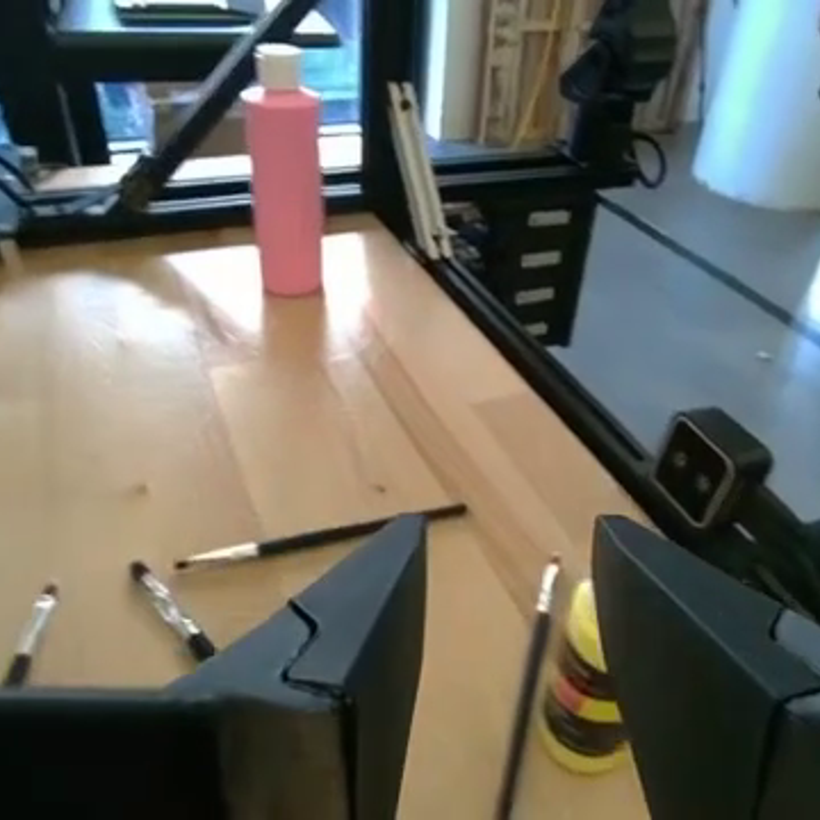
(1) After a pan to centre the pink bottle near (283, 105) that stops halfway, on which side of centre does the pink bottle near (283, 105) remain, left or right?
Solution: Left
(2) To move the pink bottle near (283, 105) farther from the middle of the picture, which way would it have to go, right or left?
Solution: Left
